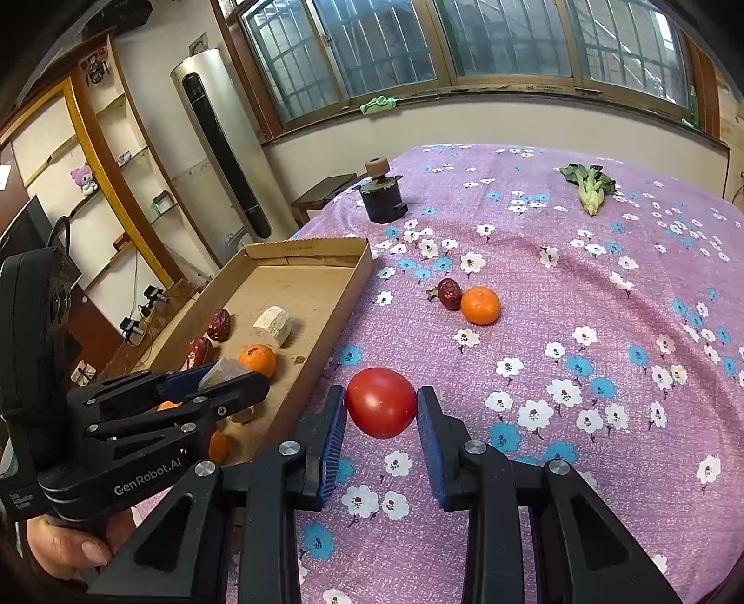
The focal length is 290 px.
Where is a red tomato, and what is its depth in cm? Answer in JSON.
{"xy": [381, 402], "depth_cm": 10.9}
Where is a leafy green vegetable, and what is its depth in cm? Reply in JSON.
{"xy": [589, 185], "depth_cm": 30.5}
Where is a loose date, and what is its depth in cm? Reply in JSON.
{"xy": [449, 293], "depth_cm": 24.5}
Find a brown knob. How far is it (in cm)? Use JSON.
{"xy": [377, 167], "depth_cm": 36.2}
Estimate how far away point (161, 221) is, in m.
1.45
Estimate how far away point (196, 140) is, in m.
1.38
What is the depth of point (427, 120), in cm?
112.1
